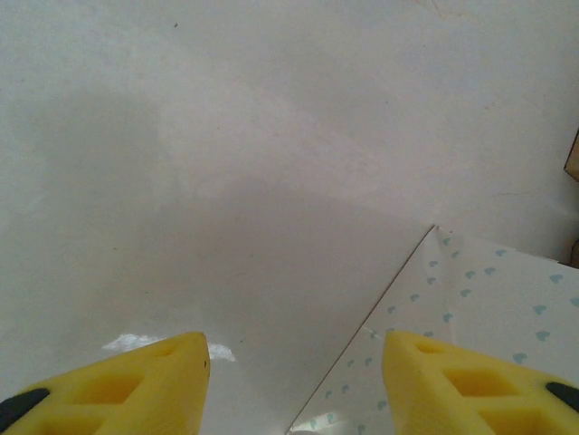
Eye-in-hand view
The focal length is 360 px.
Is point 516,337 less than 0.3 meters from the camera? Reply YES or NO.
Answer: YES
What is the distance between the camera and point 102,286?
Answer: 10.3 centimeters
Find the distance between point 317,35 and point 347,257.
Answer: 8.1 centimeters
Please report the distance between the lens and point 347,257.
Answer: 14.2 centimeters
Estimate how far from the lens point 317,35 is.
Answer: 11.8 centimeters
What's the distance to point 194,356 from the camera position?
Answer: 8.3 centimeters
